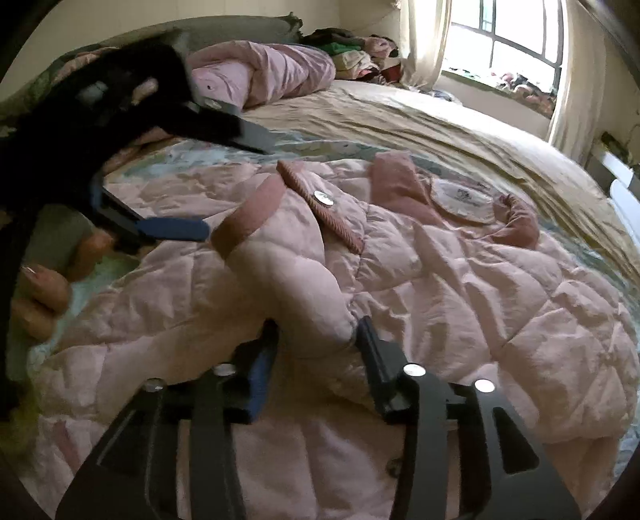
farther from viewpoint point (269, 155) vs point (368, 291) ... point (269, 155)
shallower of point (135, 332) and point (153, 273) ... point (135, 332)
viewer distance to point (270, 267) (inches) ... 4.1
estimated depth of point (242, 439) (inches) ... 3.9
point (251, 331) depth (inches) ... 5.9
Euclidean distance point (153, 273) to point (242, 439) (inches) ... 6.0
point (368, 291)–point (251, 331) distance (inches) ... 3.1
